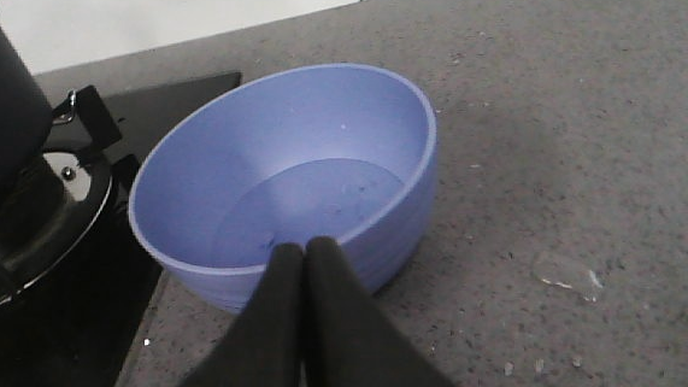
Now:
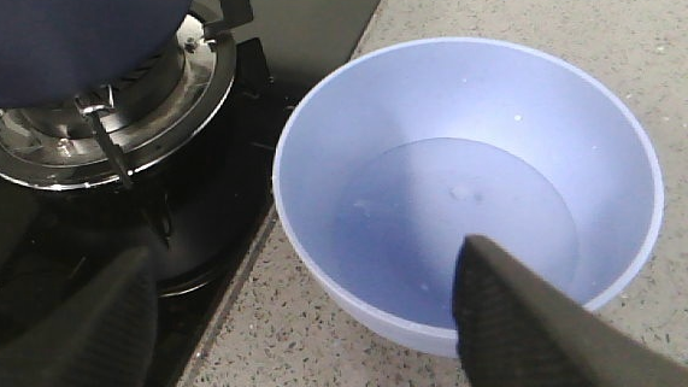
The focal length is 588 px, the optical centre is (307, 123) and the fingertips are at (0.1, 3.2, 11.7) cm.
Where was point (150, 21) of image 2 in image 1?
[8, 138]
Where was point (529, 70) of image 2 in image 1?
[334, 82]
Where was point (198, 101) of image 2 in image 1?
[77, 213]
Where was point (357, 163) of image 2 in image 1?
[223, 207]
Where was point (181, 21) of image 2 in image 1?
[44, 143]
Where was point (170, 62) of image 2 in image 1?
[45, 187]
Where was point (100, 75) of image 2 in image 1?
out of view
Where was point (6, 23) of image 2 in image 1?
out of view
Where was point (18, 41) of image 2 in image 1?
out of view
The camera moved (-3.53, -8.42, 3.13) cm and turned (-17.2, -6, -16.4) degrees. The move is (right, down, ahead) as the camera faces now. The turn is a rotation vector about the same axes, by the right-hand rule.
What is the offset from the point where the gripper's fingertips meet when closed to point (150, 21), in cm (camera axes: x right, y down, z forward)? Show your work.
In image 1: (8, 138)
Lens distortion: small
With the camera's turn undone = (8, 138) rotated by (17.2, 6, 16.4) degrees = (100, -116)
Parallax in y = -116 − 21 = -137 px
Pixels from centre = -116 − 123 = -239 px
Depth = (focal length × move down − pixels from centre × move ahead) ÷ parallax = (588 × (-8.42) − (-239) × 3.13) ÷ (-137) = (-4950.96 − (-748.07)) ÷ (-137) = -4202.89 ÷ (-137) = 30.7 cm
Right of the camera = (x − centre x) × depth ÷ focal length = (150 − 307) × 30.7 ÷ 588 = -8.2 cm
Down from the camera = (y − centre y) × depth ÷ focal length = (21 − 123) × 30.7 ÷ 588 = -5.3 cm
From the fingertips = (right, down, depth) − fingertips = (-8.2, -5.3, 30.7) − (0.1, 3.2, 11.7) = (-8.3, -8.5, 19.0) cm
Between the fingers? no
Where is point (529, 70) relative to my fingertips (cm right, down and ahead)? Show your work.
In image 1: (334, 82)
Lens distortion: small
With the camera's turn undone = (334, 82) rotated by (17.2, 6, 16.4) degrees = (438, -84)
Parallax in y = -84 − 70 = -154 px
Pixels from centre = -84 − 123 = -207 px
Depth = (focal length × move down − pixels from centre × move ahead) ÷ parallax = (588 × (-8.42) − (-207) × 3.13) ÷ (-154) = (-4950.96 − (-647.91)) ÷ (-154) = -4303.05 ÷ (-154) = 27.9 cm
Right of the camera = (x − centre x) × depth ÷ focal length = (529 − 307) × 27.9 ÷ 588 = 10.5 cm
Down from the camera = (y − centre y) × depth ÷ focal length = (70 − 123) × 27.9 ÷ 588 = -2.5 cm
From the fingertips = (right, down, depth) − fingertips = (10.5, -2.5, 27.9) − (0.1, 3.2, 11.7) = (10.4, -5.7, 16.2) cm
Between the fingers? no
